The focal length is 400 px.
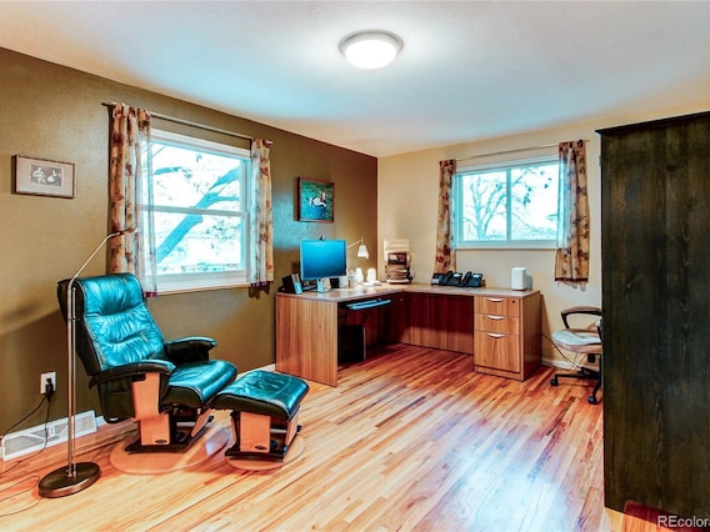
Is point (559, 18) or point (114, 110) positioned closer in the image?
point (559, 18)

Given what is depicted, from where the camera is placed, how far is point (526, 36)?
92.0 inches

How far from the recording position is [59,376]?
2530 millimetres

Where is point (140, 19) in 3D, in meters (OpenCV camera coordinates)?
(-1.13, -1.30, 2.05)

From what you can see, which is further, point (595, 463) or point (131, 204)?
point (131, 204)

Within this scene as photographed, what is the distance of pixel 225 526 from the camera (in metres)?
1.73

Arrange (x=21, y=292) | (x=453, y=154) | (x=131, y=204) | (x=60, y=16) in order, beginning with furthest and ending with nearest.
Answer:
1. (x=453, y=154)
2. (x=131, y=204)
3. (x=21, y=292)
4. (x=60, y=16)

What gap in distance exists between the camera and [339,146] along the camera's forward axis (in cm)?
481

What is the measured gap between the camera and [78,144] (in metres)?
2.61

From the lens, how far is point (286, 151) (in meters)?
4.13

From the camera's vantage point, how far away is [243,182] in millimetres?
3757

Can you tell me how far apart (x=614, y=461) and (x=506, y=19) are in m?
2.27

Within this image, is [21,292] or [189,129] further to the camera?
[189,129]

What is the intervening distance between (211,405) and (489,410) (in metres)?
2.04

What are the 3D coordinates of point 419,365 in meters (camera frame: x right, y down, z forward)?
(0.68, 1.05, 4.24)

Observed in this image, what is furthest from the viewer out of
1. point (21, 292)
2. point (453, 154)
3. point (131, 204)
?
point (453, 154)

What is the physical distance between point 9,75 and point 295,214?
2477mm

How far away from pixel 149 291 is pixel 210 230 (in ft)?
2.68

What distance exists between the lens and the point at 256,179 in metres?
3.72

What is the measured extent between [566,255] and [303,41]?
3201 mm

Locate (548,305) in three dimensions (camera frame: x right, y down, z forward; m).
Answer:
(2.01, 0.41, 4.24)

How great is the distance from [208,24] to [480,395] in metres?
3.28

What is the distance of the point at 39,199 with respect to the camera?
8.02 ft
